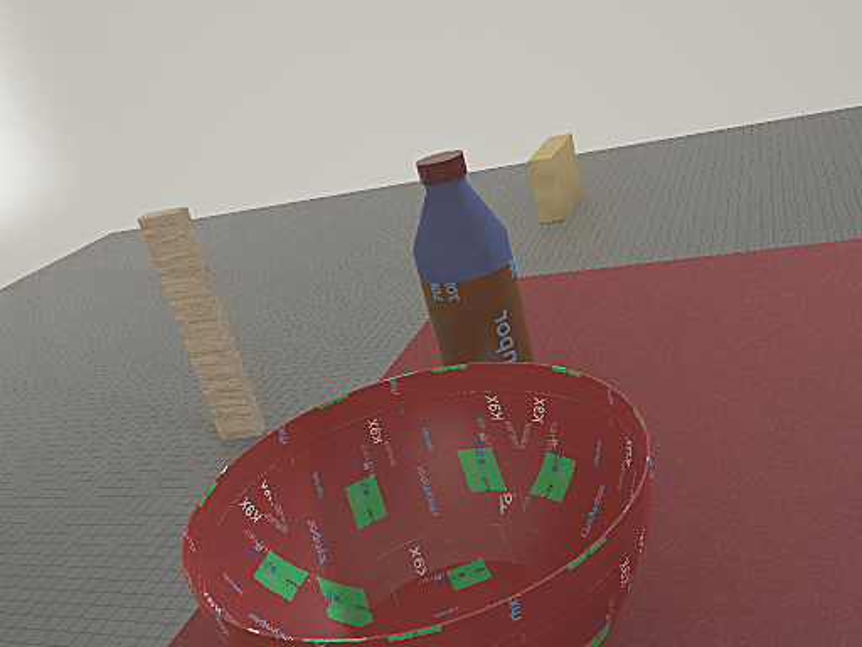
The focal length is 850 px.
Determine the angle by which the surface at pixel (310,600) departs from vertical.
37 deg.
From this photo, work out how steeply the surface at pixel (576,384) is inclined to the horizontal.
86 deg.
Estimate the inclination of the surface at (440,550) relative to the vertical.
42 deg.
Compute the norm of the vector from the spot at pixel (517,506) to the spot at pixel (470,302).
14.7 cm.
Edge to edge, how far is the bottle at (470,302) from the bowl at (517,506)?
10.0 cm.
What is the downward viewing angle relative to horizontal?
21 deg.
